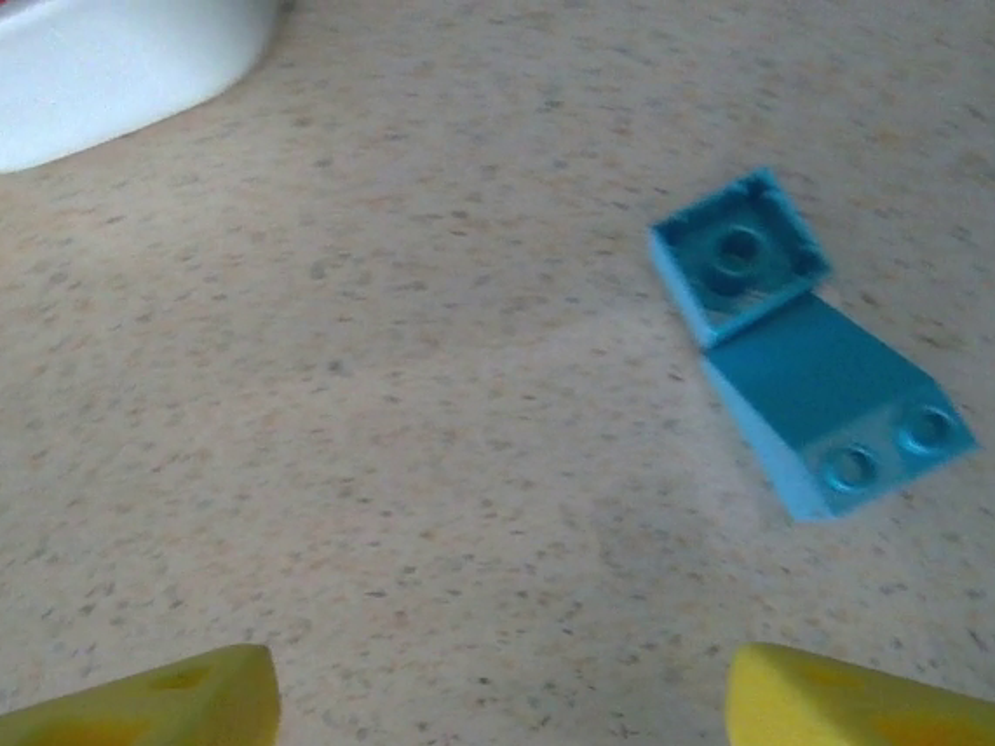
Pulling the light blue brick at (842, 419) to centre it in the picture: is the trailing edge its left or right side? Right
If someone accidentally deleted half the image and the light blue brick at (842, 419) vanished, which half went, left or right? Right
Which side of the frame, left or right, is free of the white tub at (37, 79)? Right
